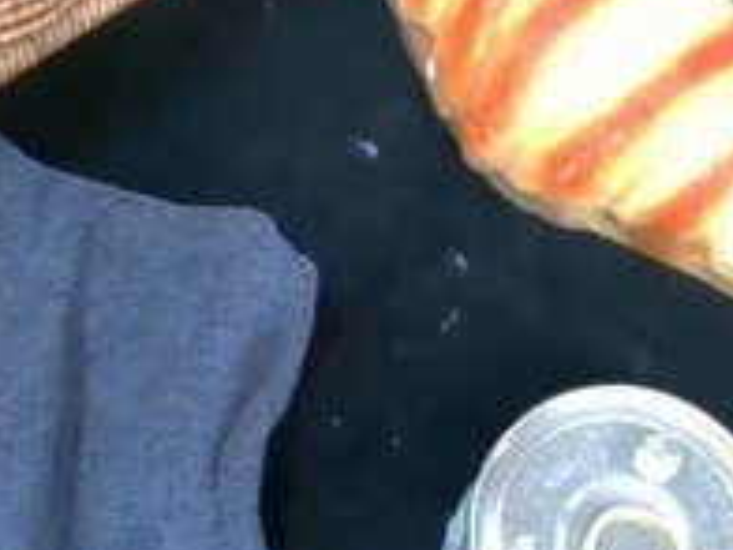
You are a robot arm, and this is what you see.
- the spot at pixel (24, 203) further than 5.7 inches from cam
Answer yes or no.
- yes
- Find the depth of the grey cloth at (39, 533). I need it in inches. No need to be exact. Write numbers in words.
- ten inches
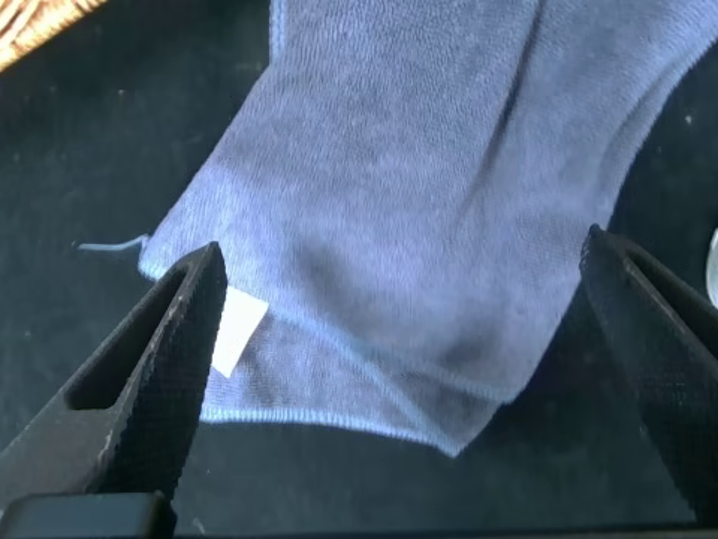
- the spot at pixel (428, 136) further than 10 inches from cam
Answer yes or no.
- no
- Find the depth of the small white label at (240, 333). I need it in inches. No need to be exact. Write numbers in words.
- seven inches
